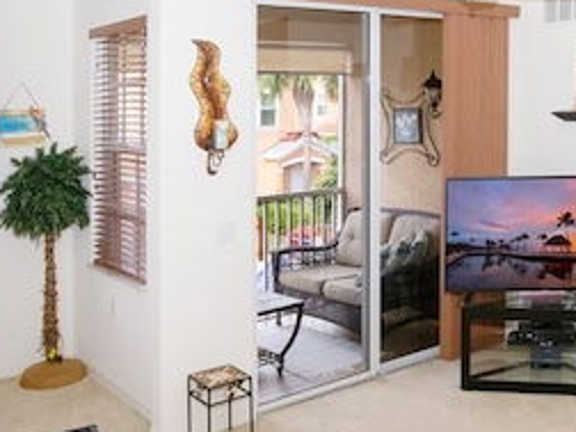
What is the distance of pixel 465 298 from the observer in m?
5.92

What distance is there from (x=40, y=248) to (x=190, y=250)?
5.97 feet

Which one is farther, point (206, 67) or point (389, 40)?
point (389, 40)

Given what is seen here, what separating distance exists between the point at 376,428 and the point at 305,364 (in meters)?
1.08

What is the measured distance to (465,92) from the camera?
6.12 meters

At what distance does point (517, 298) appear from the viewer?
18.8 ft

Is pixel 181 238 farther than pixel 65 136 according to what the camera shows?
No

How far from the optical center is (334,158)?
19.4ft

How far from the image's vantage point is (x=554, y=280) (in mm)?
5576

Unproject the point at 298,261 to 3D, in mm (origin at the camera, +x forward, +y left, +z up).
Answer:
(6019, -79, -314)

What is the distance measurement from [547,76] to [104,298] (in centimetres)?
339

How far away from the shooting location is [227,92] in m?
4.99

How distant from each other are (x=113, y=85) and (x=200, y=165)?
127 centimetres

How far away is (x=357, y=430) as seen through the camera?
5.01 meters

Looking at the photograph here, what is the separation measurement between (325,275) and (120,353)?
1.42 meters

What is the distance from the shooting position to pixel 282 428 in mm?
5104

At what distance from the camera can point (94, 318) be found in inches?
242

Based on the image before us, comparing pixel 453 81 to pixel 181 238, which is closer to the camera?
pixel 181 238

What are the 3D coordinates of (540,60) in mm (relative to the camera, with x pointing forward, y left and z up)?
(6233, -1796, 1101)

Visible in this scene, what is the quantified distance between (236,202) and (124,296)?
106 centimetres

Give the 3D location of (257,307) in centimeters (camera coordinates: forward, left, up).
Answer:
(536, 18, -55)
